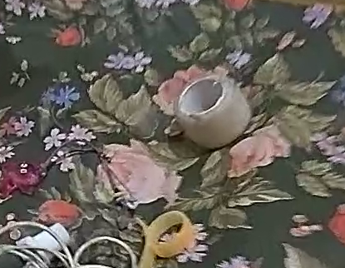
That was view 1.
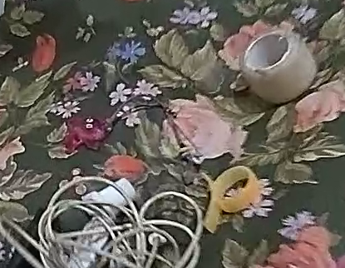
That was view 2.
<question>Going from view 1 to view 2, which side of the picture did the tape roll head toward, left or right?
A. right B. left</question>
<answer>A. right</answer>
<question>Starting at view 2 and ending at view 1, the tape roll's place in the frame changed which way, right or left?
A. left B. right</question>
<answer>A. left</answer>
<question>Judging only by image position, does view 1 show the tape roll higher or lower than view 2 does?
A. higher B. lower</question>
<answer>B. lower</answer>
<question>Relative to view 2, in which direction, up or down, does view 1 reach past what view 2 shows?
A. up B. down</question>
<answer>A. up</answer>
